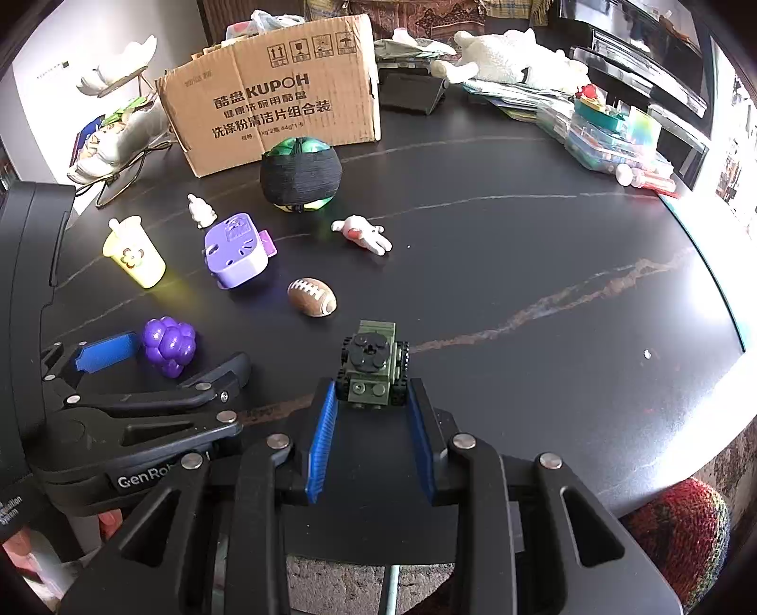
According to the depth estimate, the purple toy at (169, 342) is 14.2 centimeters from the camera.
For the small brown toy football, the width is 2.7 centimeters.
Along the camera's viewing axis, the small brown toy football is 15.3 centimeters out.
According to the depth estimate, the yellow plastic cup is 16.0 centimeters from the camera.
